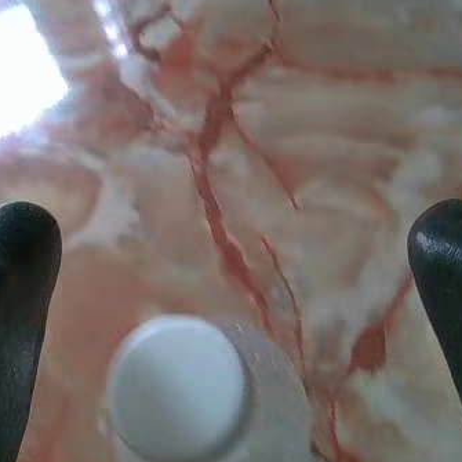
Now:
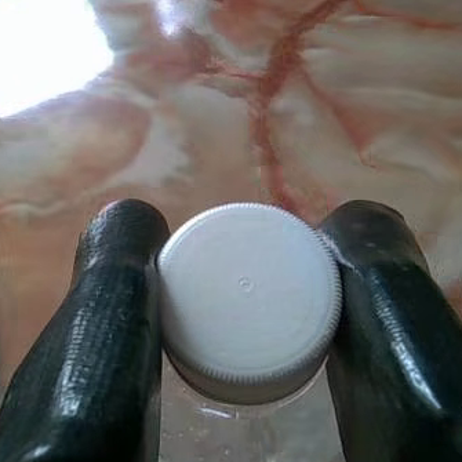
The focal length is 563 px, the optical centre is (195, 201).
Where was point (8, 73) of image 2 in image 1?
out of view
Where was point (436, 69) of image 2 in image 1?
[352, 116]
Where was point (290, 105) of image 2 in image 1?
[227, 158]
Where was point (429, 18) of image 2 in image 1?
[344, 69]
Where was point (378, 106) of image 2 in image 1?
[304, 154]
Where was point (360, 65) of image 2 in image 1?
[287, 116]
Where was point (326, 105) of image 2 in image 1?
[258, 156]
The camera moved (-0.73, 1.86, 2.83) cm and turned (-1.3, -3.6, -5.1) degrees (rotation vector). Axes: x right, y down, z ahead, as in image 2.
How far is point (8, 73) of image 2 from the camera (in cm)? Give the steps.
In image 1: out of view, so can't triangulate
Estimated depth ≈ 31.6 cm
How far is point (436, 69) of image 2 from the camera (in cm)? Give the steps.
In image 1: (352, 116)
Lens distortion: small
With the camera's turn undone = (352, 116) rotated by (1.3, 3.6, 5.1) degrees = (399, 117)
Shift in y = 117 - 69 = 48 px
Pixels from centre = 117 - 201 = -84 px
Depth = (focal length × move down - pixels from centre × move ahead) / shift = (563 × 1.86 - (-84) × 2.83) / 48 = (1047.18 - (-237.72)) / 48 = 1284.9 / 48 = 26.8 cm
